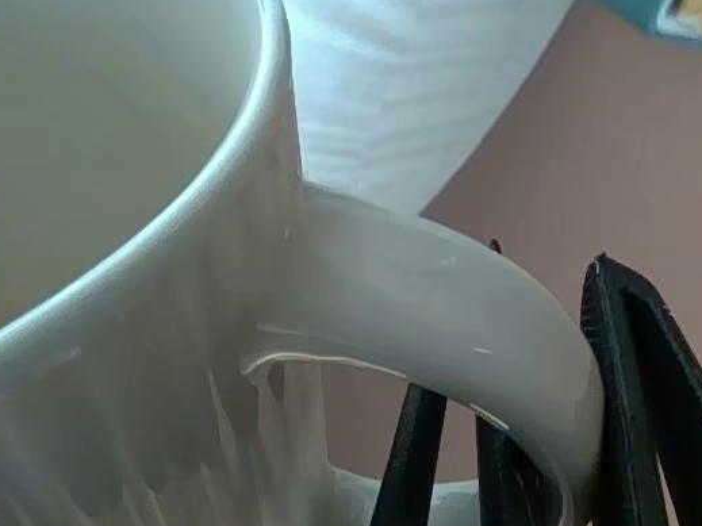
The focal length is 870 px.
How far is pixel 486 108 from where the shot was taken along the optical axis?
0.486 meters

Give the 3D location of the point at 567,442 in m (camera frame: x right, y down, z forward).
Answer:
(0.022, 0.018, 0.086)

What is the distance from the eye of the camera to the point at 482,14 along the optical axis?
430 mm

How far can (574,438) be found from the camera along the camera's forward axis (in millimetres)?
86

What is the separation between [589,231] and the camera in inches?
20.28

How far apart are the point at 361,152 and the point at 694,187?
0.187 m

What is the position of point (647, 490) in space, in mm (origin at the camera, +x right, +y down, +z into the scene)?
(29, 22, 80)

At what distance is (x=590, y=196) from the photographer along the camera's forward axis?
0.512m

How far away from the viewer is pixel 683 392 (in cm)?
9.1

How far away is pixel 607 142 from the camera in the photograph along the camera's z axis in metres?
0.498

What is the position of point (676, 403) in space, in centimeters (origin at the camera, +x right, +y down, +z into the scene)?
(3.6, 1.6, 9.1)

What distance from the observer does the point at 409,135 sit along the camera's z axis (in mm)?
451

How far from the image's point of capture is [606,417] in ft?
0.297
